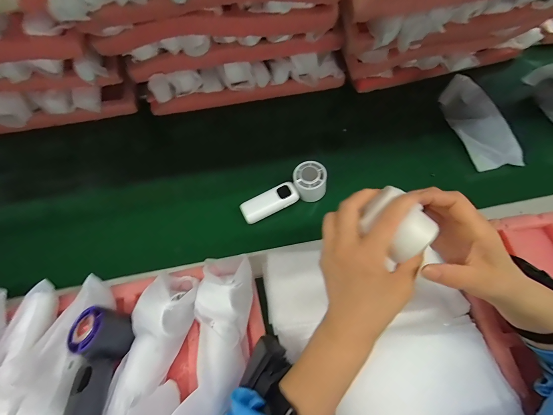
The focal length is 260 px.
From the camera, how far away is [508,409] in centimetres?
31.4

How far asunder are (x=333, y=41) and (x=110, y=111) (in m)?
0.493

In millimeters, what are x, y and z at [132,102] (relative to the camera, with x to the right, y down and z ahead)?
(-312, -228, 574)

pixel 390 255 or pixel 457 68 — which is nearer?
pixel 390 255

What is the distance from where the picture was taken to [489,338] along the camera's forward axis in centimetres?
35.2

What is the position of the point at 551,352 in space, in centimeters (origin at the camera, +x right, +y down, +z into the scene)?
(30.5, 16.1, 29.3)

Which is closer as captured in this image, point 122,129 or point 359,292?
point 359,292

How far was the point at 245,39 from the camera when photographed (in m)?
0.494

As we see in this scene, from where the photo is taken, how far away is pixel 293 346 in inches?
14.03

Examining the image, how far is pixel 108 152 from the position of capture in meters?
0.647

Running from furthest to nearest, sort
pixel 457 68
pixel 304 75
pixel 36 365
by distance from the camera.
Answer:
1. pixel 457 68
2. pixel 304 75
3. pixel 36 365

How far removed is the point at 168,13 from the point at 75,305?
436 mm

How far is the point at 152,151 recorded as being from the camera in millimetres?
694

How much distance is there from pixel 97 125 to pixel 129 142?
0.237 ft

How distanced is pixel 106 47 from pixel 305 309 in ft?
1.824

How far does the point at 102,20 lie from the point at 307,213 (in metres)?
0.452

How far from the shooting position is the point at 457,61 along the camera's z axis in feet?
2.010

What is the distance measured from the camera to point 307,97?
670 millimetres

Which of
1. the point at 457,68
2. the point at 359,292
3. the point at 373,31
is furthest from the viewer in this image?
the point at 457,68

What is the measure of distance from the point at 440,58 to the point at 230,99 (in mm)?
465

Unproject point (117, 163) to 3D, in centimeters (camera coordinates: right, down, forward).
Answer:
(-40.3, -11.1, 66.7)

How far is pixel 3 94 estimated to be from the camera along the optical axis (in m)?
0.511

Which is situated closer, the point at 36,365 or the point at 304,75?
the point at 36,365
